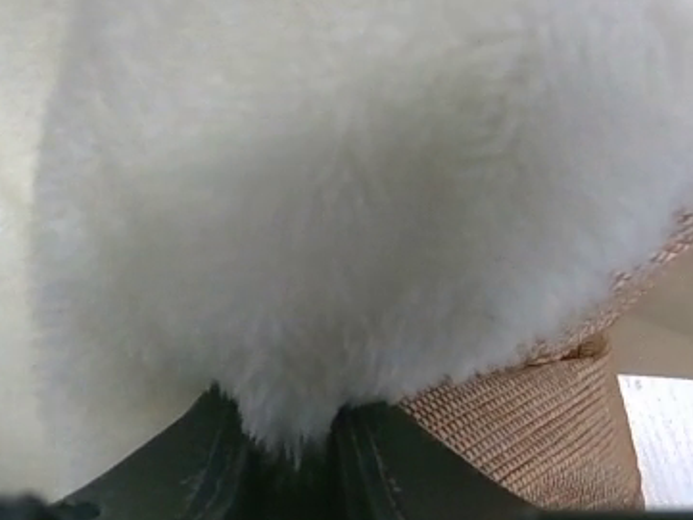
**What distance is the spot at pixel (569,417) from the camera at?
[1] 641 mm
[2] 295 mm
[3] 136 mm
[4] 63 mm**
3

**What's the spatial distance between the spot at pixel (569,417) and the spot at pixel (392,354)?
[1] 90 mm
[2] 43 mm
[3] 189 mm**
2

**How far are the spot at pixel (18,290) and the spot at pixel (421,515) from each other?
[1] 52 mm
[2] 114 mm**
2

